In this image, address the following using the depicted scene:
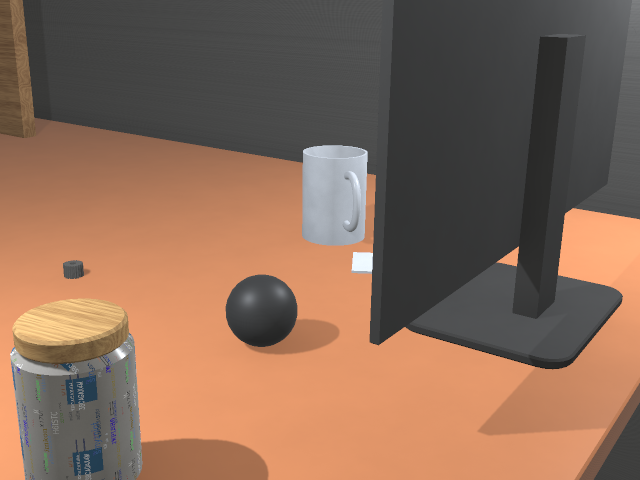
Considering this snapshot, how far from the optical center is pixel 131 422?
0.50m

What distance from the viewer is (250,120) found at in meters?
1.52

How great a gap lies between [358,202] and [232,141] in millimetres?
661

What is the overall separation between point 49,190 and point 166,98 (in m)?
0.46

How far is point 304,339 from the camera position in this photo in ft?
2.42

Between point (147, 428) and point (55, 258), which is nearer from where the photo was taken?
point (147, 428)

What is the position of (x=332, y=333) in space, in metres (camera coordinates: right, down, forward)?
(0.012, 0.091, 0.753)

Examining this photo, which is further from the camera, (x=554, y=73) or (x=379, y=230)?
(x=554, y=73)

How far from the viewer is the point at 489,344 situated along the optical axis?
2.340ft

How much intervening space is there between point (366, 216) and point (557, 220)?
0.41m

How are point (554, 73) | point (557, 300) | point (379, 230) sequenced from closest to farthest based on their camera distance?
point (379, 230)
point (554, 73)
point (557, 300)

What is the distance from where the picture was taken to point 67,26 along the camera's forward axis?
1.76 metres

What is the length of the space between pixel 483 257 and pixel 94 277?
1.472ft

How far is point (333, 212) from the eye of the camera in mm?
993

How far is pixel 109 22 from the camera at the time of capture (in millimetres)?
1677

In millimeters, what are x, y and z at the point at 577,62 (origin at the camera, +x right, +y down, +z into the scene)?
(239, -165, 722)

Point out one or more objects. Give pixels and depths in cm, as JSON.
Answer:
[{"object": "ball", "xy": [261, 310], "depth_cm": 68.6}, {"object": "jar", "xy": [77, 392], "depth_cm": 46.7}]

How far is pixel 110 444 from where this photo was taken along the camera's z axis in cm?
48.9
